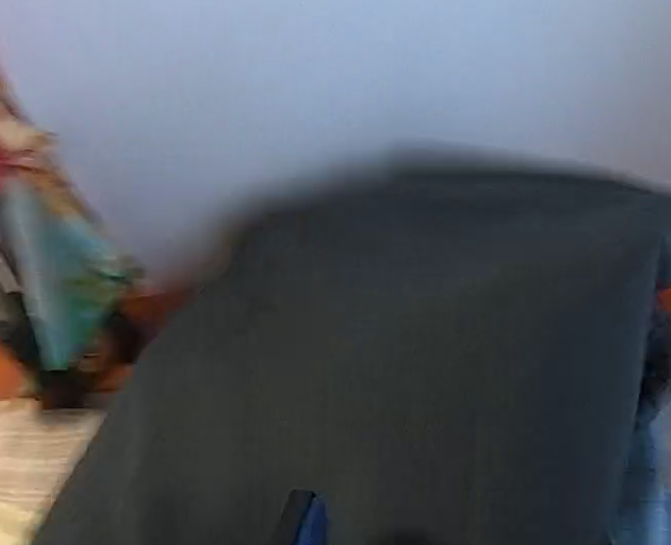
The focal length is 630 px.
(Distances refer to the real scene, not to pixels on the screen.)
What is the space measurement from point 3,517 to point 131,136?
229 millimetres

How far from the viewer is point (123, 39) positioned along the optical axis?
274 millimetres

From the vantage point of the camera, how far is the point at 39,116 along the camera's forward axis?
0.312 m

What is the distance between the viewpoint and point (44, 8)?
265 mm

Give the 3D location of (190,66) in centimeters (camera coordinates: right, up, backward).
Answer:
(-6.9, 9.7, -28.0)

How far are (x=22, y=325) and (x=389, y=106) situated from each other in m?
0.223

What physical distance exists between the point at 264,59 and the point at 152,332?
18.8cm

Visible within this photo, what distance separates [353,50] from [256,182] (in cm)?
9.3

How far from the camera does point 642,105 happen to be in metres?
0.246

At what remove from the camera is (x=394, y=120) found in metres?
0.282

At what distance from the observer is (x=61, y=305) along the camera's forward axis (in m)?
0.310

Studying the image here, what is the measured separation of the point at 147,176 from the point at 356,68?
0.133m

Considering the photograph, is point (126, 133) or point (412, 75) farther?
point (126, 133)

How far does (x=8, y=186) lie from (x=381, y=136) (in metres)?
0.178

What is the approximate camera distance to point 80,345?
329mm

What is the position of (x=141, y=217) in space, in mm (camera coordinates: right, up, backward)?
(-113, 33, -354)

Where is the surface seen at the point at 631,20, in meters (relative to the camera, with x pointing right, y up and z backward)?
(0.114, 0.106, -0.220)

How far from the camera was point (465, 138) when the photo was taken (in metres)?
0.281

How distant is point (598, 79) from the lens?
0.243 m
